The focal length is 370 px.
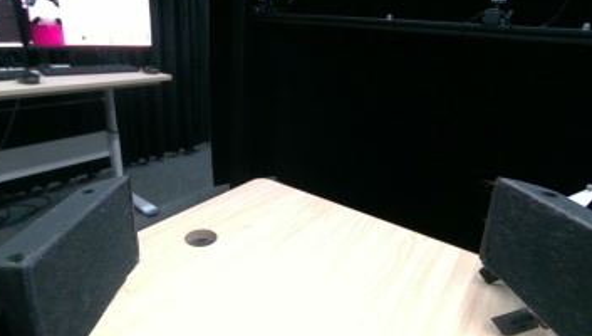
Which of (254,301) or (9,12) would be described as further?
(9,12)

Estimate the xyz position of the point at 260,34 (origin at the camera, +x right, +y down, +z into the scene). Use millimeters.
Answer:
(-166, -620, 1679)

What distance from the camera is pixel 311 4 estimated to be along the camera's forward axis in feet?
4.993

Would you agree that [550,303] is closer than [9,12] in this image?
Yes

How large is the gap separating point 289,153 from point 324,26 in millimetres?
645

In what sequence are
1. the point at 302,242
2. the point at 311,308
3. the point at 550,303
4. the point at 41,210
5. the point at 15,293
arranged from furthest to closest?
1. the point at 41,210
2. the point at 302,242
3. the point at 311,308
4. the point at 550,303
5. the point at 15,293

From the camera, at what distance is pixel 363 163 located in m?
1.558

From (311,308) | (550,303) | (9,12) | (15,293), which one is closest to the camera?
(15,293)

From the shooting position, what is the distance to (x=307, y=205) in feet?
2.258

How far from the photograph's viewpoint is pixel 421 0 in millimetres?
1243

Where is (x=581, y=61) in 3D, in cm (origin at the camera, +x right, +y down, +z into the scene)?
(78.3, -29.4, 103.6)

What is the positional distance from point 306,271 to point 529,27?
1.013 metres

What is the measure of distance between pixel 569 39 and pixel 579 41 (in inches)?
0.89

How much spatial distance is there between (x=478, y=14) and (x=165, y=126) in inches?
84.85

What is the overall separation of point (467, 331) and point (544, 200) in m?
0.423

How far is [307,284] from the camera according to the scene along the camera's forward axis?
1.585 feet

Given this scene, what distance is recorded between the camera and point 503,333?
42.4 cm

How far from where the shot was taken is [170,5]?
2368mm

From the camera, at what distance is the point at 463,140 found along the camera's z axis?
127.3 cm

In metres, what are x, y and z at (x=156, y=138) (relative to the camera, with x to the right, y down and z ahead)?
(-1.014, -0.213, 2.590)

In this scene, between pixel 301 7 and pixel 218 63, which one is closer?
pixel 301 7

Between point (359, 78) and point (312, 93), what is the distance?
0.247 m

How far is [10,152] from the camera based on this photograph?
65.88 inches
